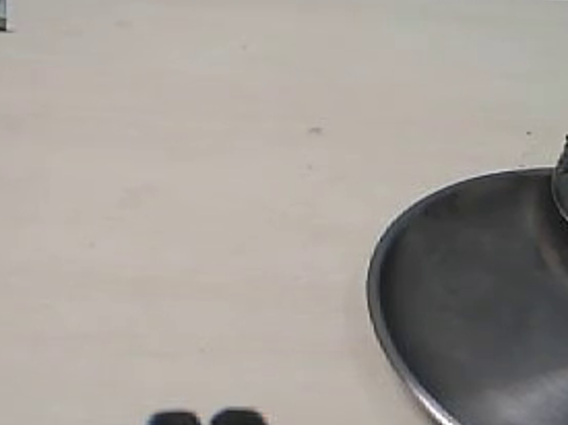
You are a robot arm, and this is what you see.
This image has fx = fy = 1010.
What is the depth value of pixel (x=240, y=312)? Reply in plain English.

I'd say 40.1 centimeters.

Need the farther of pixel (x=104, y=95) and pixel (x=120, y=207) from the camera. Reply in plain English.

My answer is pixel (x=104, y=95).

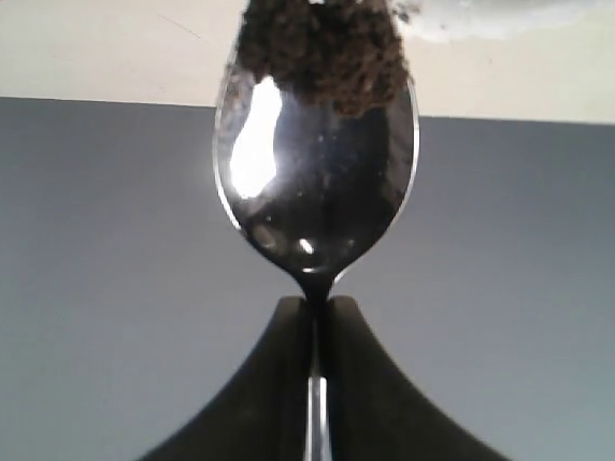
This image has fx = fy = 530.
What is the depth value of pixel (x=6, y=90)? Reply in plain English.

I'd say 47.6 centimeters.

Need the farther of pixel (x=570, y=112) and pixel (x=557, y=170) from the camera. Reply in plain English.

My answer is pixel (x=557, y=170).

